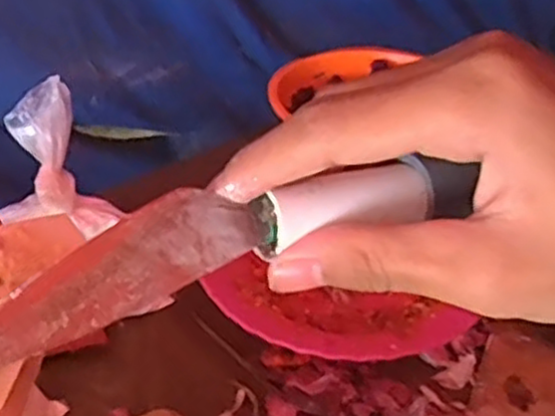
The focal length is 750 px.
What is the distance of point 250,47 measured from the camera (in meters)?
0.975

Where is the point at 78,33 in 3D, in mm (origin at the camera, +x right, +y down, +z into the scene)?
(-213, -187, 803)

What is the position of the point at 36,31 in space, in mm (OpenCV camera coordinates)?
(-245, -179, 762)

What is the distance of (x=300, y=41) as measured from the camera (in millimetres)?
1097

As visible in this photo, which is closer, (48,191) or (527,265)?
(527,265)

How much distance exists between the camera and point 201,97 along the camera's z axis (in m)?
0.955

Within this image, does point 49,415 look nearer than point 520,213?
No

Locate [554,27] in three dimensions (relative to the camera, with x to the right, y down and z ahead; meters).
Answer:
(0.499, -0.326, 1.365)

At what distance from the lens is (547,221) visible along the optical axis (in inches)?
7.35

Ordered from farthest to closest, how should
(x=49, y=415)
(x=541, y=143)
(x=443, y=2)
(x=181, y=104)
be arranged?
(x=443, y=2) → (x=181, y=104) → (x=49, y=415) → (x=541, y=143)

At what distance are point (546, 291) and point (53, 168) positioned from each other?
360mm

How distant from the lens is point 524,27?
4.555 feet

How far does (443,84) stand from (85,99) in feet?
2.337

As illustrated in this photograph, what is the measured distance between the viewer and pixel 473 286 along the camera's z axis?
0.196 meters

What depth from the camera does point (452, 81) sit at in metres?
0.186

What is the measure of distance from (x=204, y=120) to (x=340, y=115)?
791 millimetres

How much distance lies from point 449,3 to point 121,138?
0.607m

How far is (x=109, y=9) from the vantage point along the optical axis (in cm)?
82.1

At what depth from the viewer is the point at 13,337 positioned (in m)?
0.180

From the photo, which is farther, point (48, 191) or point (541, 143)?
point (48, 191)

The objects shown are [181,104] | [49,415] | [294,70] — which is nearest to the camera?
[49,415]

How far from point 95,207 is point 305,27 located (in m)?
0.664

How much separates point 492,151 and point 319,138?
1.71 inches
